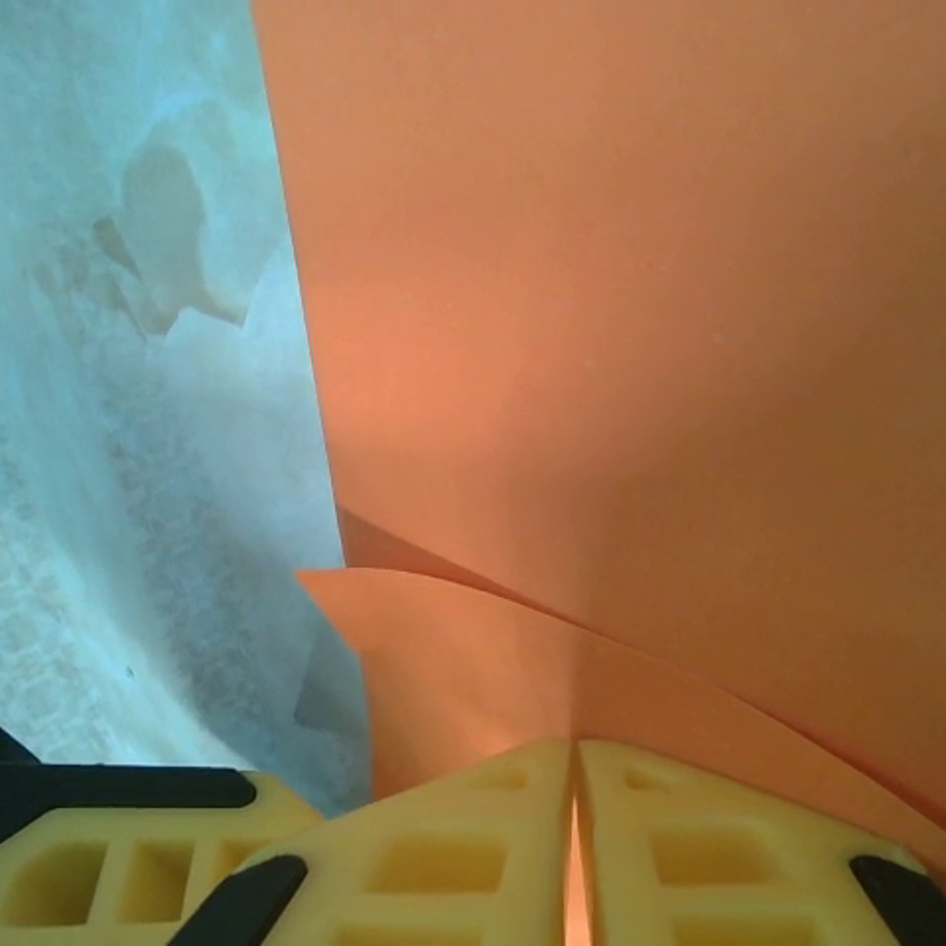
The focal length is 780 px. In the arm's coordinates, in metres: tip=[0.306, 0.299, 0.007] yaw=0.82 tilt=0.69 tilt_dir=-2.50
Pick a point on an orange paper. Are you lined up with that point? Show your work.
Orange paper: at (759, 339)
Spot straight below the gripper: (583, 774)
Gap right in the image: about 0.020 m
Gap up in the image: about 0.054 m
Image right, in the arm's axes = (cos(yaw), sin(yaw)) = (cos(0.82), sin(0.82)) = (0.682, 0.731)
Image up, in the arm's axes = (-sin(yaw), cos(yaw)) = (-0.731, 0.682)
Move = gap right * image right + gap up * image up = 0.020 * (0.682, 0.731) + 0.054 * (-0.731, 0.682) = (-0.026, 0.051) m
Target = tip + move = (0.306, 0.299) + (-0.026, 0.051) = (0.280, 0.350) m
Length of the move = sqrt((-0.026)^2 + 0.051^2) = 0.057 m
Lined up (within 0.02 m)? 0.057 >= 0.02, so no
